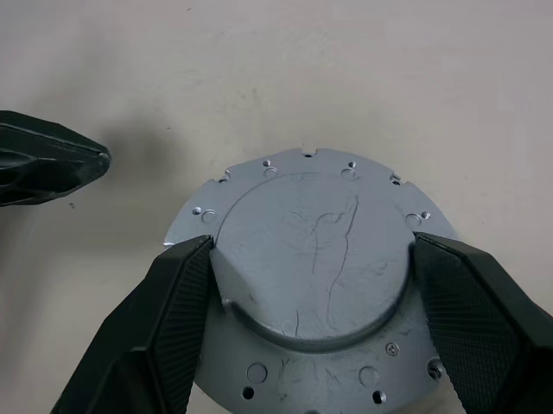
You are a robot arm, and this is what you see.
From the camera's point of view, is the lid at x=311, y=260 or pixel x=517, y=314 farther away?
lid at x=311, y=260
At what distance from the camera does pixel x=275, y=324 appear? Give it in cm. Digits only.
8.4
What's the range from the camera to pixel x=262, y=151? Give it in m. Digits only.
0.160
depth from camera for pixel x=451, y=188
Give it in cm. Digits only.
13.6
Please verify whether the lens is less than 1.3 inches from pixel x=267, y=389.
Nope
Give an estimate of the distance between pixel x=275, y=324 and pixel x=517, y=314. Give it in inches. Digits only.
2.0
